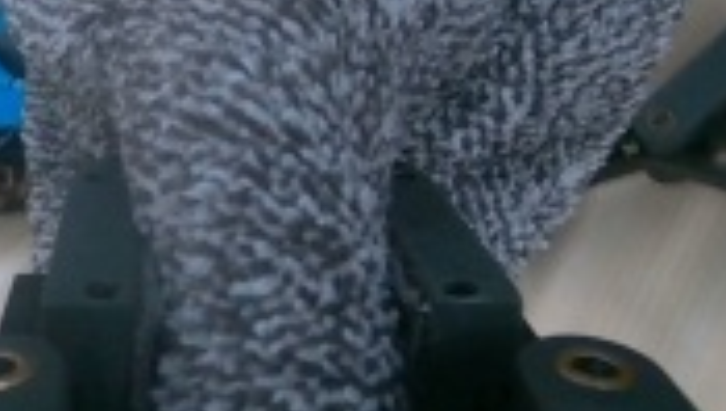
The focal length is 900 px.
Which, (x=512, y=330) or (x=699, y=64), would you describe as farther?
(x=699, y=64)

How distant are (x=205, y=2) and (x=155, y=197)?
0.067 ft

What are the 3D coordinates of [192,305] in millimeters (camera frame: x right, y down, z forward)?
(-14, 8, 75)

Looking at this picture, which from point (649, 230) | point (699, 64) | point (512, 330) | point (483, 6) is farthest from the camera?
point (649, 230)

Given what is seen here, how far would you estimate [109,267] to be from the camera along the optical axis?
0.245ft

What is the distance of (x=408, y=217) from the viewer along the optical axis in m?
0.09

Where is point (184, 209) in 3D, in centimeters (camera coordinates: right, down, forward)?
(-1.6, 0.0, 7.8)

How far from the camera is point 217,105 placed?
0.268 feet

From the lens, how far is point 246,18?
8.5 centimetres

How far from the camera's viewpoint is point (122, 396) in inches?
2.75

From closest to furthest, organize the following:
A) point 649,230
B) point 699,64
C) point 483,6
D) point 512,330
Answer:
point 512,330, point 483,6, point 699,64, point 649,230

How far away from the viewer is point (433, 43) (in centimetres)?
9.8

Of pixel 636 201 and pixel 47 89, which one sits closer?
pixel 47 89

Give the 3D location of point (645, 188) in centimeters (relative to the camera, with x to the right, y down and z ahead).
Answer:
(6.6, -0.4, 23.9)

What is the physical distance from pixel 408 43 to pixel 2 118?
9.7cm

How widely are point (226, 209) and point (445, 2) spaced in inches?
1.40

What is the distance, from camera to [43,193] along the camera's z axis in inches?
4.49

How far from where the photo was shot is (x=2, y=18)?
0.552 ft

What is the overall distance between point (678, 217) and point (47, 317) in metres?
0.20

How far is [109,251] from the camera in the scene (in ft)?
0.25

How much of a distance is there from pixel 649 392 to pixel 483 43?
44mm

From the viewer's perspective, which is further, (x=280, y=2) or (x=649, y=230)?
(x=649, y=230)

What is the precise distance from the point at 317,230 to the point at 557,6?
4.4 centimetres
